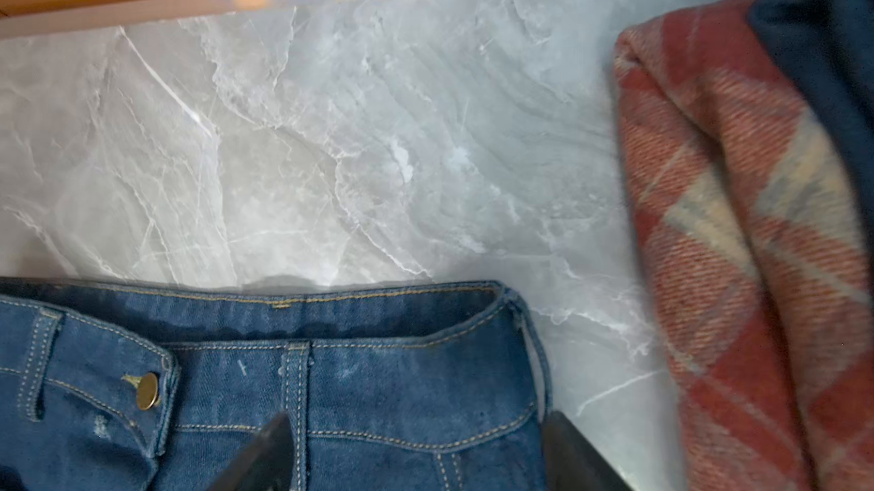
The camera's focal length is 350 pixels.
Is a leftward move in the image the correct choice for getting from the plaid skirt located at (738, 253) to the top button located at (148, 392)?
Yes.

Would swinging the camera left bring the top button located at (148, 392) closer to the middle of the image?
Yes.

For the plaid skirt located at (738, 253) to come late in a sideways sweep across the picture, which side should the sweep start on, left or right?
Left.

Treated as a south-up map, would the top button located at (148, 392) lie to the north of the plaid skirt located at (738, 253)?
Yes.

